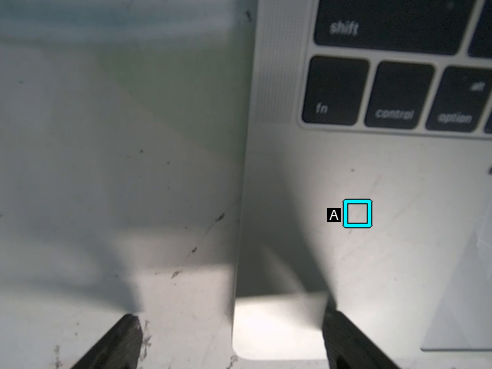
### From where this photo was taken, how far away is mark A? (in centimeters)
8.0 centimetres

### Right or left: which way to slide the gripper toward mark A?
Right

